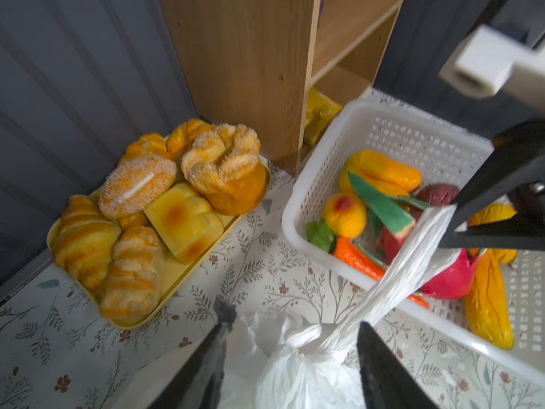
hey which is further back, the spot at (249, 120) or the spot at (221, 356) spot at (249, 120)
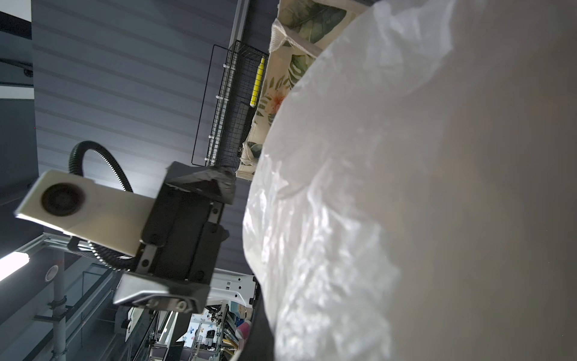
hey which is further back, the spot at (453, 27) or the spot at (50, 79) spot at (50, 79)
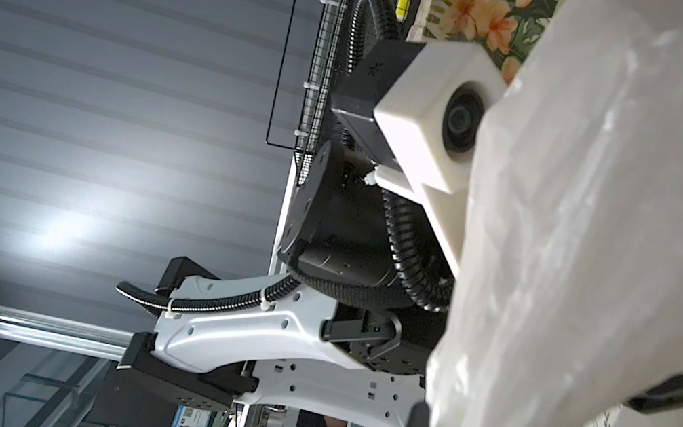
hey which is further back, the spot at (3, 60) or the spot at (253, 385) spot at (3, 60)
